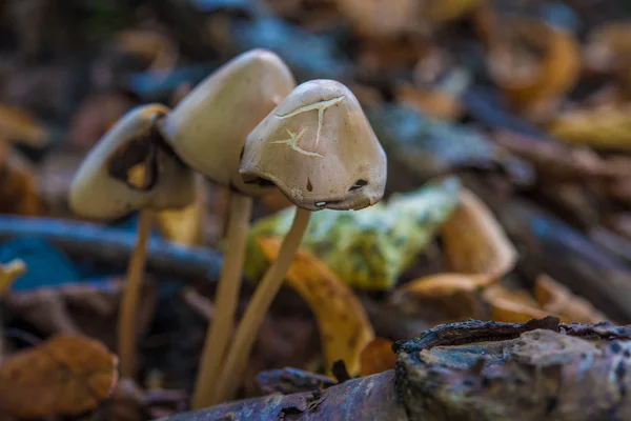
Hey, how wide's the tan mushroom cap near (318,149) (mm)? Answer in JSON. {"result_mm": 24}
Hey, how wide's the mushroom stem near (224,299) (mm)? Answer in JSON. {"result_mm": 4}
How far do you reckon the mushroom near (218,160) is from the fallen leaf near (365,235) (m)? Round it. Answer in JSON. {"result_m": 0.06}
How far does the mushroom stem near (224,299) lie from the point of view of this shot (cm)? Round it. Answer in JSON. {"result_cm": 18}
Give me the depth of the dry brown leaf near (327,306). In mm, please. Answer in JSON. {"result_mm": 191}
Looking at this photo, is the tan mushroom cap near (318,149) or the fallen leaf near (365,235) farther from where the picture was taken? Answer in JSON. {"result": "fallen leaf"}
